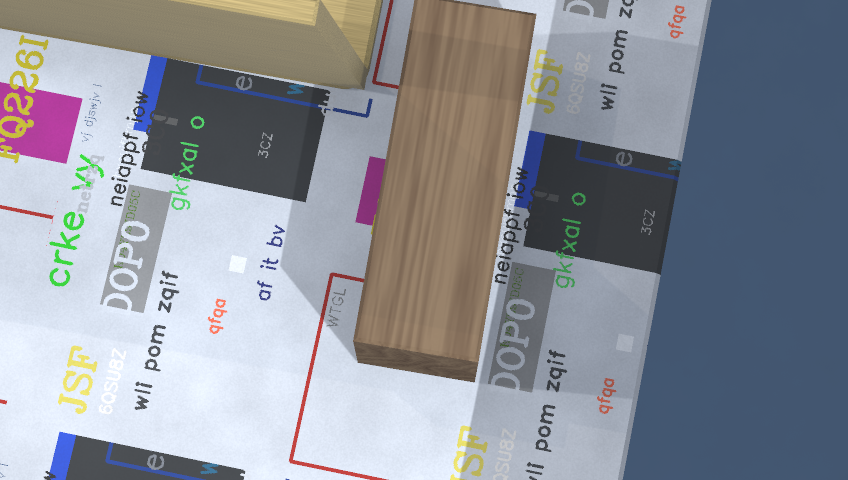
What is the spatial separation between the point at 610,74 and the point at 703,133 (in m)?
0.729

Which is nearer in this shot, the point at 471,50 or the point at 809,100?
the point at 471,50

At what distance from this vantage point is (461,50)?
750 mm

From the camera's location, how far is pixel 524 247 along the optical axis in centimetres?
79.3

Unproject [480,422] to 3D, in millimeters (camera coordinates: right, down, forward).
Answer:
(22, 71, 779)

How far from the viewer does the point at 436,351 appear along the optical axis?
727 millimetres

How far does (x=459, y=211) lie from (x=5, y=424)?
198mm

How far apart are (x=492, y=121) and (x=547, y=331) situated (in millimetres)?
93

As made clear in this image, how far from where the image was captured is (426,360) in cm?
74.5

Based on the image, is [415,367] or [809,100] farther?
[809,100]

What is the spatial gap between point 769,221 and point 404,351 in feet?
2.703

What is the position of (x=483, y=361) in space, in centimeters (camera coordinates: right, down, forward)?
(2.3, 4.7, 78.4)

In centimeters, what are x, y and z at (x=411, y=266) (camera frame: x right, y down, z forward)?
(-0.5, 1.0, 73.3)

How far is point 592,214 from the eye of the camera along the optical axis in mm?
796

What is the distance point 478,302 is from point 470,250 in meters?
0.020

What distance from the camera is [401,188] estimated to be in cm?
73.9

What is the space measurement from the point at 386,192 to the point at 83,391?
0.484 ft

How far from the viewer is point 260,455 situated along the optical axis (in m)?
0.776

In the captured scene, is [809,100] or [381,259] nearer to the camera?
[381,259]

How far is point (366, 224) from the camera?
0.795 metres

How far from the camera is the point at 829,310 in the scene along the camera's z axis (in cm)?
149.6
